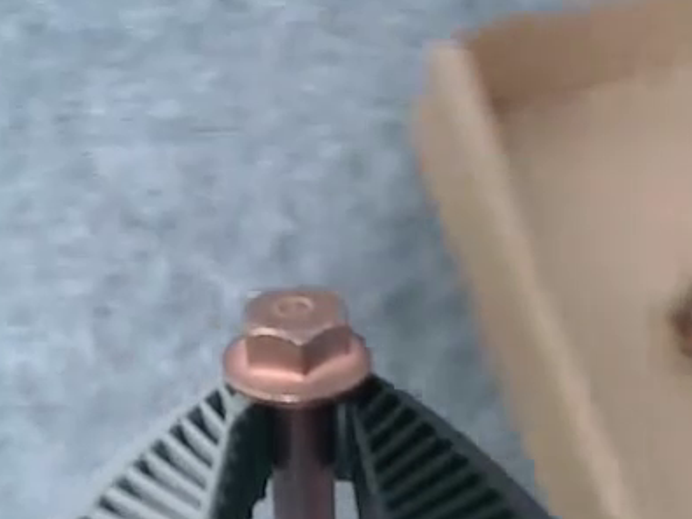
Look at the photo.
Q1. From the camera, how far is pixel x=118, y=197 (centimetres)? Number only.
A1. 20.3

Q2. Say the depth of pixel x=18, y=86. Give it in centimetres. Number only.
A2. 21.1

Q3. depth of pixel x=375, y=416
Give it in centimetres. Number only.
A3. 11.1

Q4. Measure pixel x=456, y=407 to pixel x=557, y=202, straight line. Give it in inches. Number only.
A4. 2.5

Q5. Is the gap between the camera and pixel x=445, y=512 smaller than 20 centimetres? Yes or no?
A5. yes

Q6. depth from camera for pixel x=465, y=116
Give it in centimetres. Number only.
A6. 17.0

